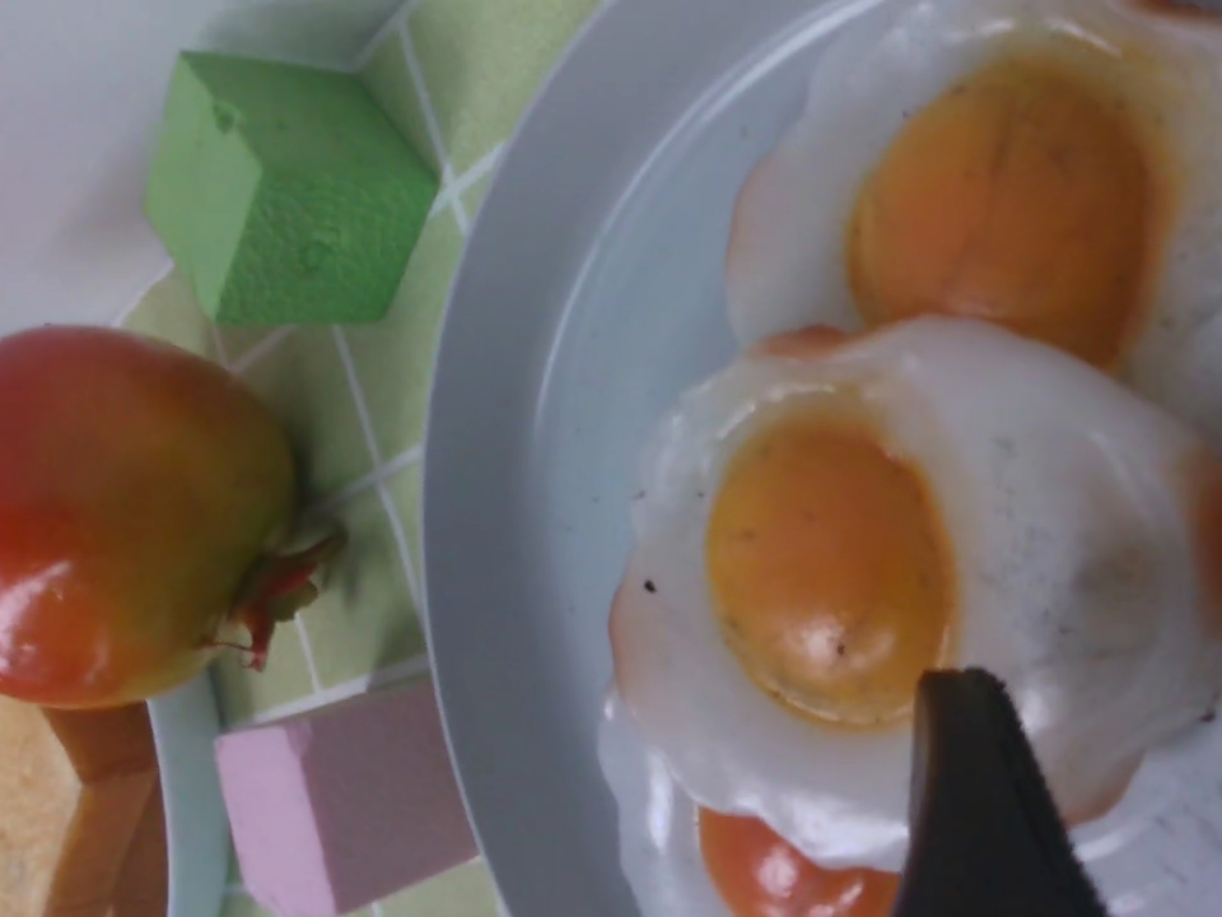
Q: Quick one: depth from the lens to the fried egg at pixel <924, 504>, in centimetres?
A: Estimated at 13.8 centimetres.
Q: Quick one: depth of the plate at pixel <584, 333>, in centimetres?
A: Estimated at 19.4 centimetres.
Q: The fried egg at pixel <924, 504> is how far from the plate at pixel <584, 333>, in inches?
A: Close to 3.1 inches.
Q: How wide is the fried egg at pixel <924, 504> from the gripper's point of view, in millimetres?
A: 79 millimetres wide.
